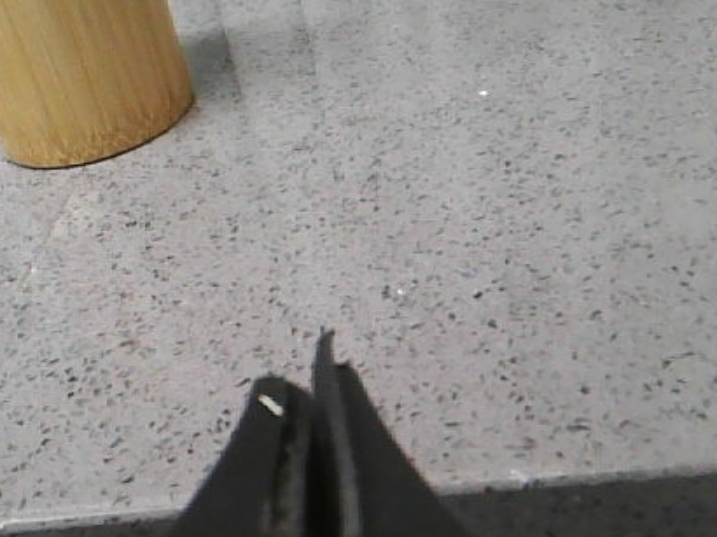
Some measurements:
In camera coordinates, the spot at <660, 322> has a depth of 8.0 in.
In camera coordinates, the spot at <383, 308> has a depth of 8.8 in.
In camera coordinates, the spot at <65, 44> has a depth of 11.3 in.
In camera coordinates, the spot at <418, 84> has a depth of 12.6 in.
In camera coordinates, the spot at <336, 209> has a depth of 10.4 in.
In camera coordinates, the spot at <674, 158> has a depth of 10.0 in.
